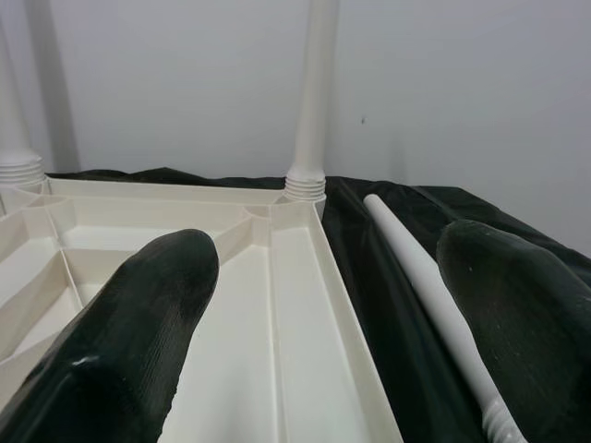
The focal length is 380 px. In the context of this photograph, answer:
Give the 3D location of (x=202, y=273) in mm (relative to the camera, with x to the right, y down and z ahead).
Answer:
(-23, 13, 91)

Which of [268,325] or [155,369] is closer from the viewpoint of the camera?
[155,369]

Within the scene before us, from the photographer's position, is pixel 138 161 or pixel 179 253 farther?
pixel 138 161

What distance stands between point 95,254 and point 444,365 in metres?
0.267

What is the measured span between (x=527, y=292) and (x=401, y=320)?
0.225 metres

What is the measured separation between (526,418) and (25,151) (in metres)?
0.470

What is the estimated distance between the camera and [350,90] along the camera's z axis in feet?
1.811

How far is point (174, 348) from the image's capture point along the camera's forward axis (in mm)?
74

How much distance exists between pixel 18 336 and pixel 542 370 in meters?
0.267

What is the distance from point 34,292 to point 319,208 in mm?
286

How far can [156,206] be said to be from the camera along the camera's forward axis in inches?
15.79

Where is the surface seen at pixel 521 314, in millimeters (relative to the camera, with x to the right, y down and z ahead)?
(41, 17, 69)

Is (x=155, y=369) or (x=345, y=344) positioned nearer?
(x=155, y=369)

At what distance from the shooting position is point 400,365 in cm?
24.1

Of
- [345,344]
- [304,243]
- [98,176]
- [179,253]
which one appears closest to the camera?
[179,253]

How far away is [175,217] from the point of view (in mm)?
399

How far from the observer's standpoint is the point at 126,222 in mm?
387

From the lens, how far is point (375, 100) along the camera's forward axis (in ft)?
1.850

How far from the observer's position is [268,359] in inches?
9.04

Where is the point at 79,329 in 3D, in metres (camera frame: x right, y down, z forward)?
(-0.034, 0.017, 0.058)

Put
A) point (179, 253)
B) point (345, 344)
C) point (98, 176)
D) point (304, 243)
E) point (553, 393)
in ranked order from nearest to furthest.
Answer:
point (553, 393), point (179, 253), point (345, 344), point (304, 243), point (98, 176)

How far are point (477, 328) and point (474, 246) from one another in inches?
0.73

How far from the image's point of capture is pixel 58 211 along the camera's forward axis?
0.374 metres
